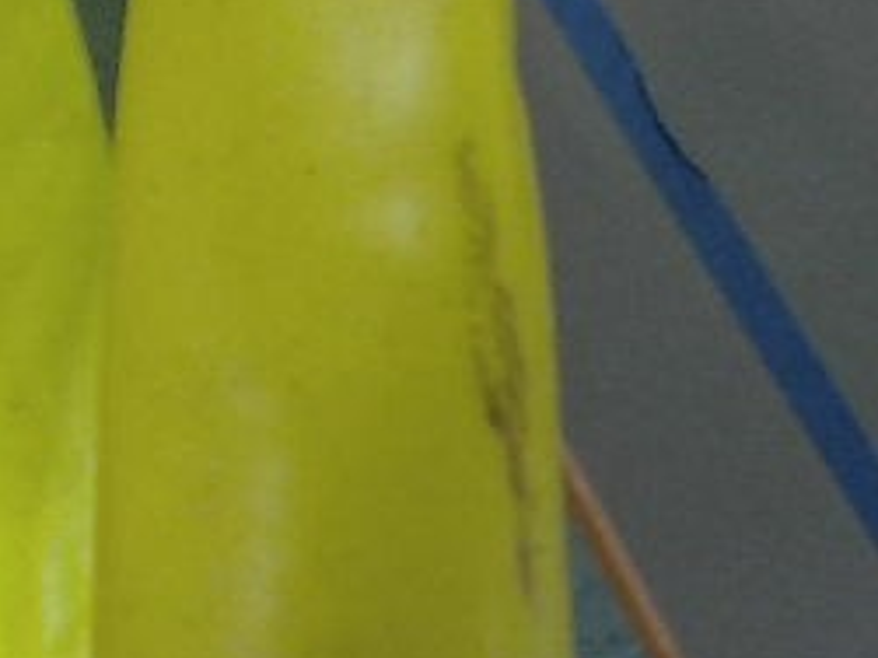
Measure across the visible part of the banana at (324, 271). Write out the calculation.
Physical size ~ 3.7 cm
Endpoints: (113, 271), (543, 271)
Size in pixels = 543 - 113 = 430 px
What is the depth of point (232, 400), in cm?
13.0
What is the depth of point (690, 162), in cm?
29.9
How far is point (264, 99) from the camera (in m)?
0.139
